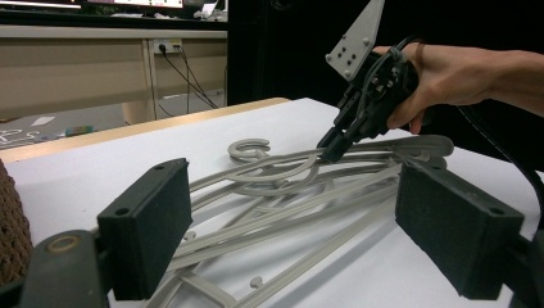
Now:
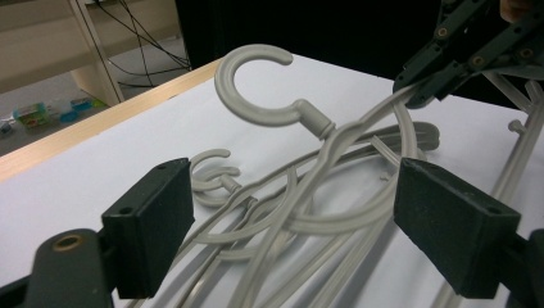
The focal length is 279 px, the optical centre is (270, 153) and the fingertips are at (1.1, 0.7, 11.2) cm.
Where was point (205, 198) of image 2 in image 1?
[241, 162]
